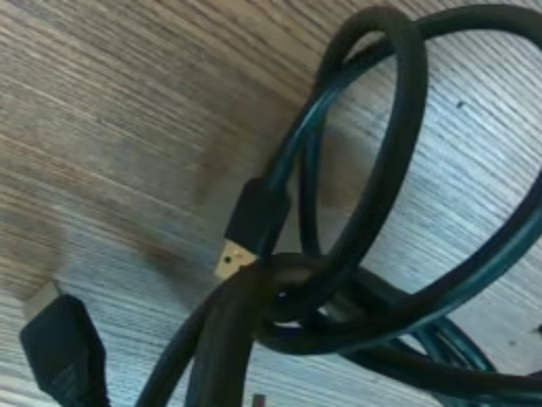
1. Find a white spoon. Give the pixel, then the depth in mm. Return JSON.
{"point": null, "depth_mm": null}
2. What is the depth value of the spot at (51,26) (mm)? Return JSON.
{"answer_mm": 166}
3. From the camera's viewpoint, is the spot at (363,172) closer in than the black plug at (69,362)? Return JSON.
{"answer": false}
